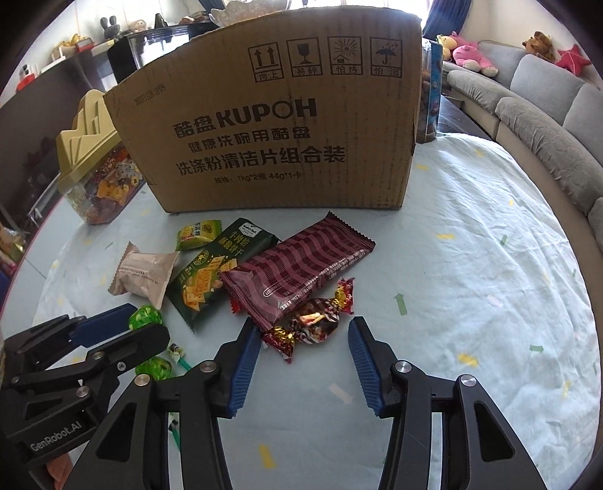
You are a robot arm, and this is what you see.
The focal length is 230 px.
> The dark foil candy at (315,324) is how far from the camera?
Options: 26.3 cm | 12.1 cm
12.1 cm
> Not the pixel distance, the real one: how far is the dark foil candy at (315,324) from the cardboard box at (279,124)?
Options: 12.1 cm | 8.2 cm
12.1 cm
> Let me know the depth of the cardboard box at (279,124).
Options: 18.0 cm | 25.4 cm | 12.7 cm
12.7 cm
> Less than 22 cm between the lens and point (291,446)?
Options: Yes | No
Yes
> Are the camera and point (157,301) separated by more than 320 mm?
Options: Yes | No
No
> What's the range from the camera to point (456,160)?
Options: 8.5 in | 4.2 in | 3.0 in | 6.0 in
8.5 in
